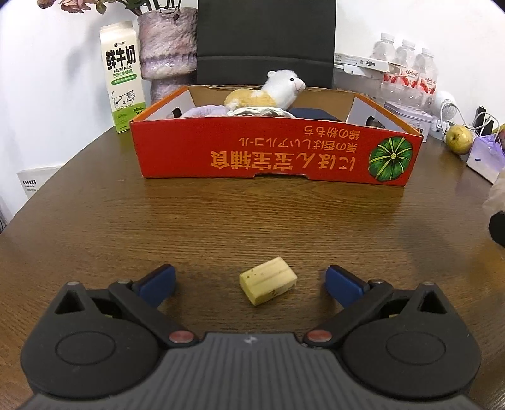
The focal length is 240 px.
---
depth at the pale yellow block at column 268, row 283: 14.0 centimeters.
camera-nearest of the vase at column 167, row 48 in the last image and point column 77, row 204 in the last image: Point column 77, row 204 in the last image.
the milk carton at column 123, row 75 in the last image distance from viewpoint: 34.7 centimeters.
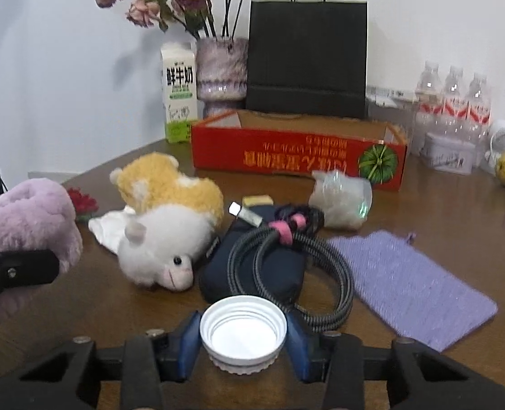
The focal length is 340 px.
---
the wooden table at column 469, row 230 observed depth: 35.5 centimeters.
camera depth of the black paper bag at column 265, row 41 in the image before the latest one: 34.5 centimeters.
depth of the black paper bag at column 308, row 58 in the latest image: 65.1 centimeters.
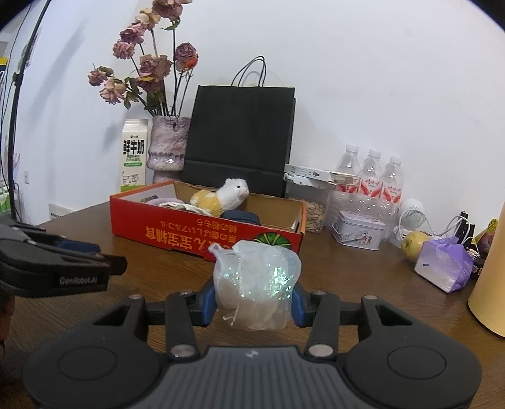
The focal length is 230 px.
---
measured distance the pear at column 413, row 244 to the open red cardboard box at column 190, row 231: 44.4 centimeters.
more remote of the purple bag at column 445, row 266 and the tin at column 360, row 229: The tin.
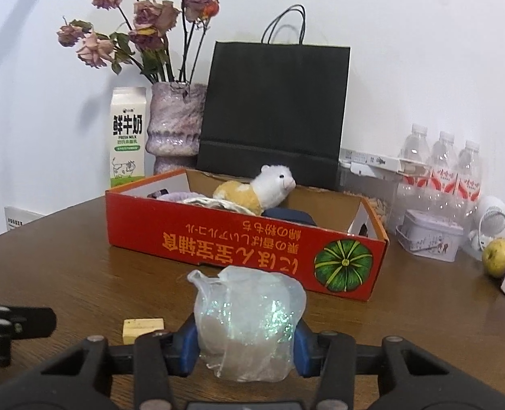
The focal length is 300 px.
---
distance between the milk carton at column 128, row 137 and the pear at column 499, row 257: 71.1 centimeters.
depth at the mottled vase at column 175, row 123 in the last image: 54.8 centimeters.
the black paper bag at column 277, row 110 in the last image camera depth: 50.6 centimeters.
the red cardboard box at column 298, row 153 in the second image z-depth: 48.8 centimeters.
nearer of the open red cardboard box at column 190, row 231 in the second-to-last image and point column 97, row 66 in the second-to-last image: The open red cardboard box at column 190, row 231 in the second-to-last image.
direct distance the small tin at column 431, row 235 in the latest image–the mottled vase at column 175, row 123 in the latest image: 50.1 centimeters.
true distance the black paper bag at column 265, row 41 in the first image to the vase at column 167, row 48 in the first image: 18.1 centimeters.
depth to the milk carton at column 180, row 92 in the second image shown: 71.4 centimeters.
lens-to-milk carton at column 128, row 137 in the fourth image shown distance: 55.0 centimeters.
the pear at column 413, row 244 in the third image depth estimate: 41.6 centimeters.
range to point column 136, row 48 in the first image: 33.2 centimeters.
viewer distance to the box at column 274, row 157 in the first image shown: 23.7 centimeters.
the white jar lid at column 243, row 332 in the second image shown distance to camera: 13.4 centimeters.
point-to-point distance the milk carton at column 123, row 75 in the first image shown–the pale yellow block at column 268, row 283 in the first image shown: 44.7 centimeters.
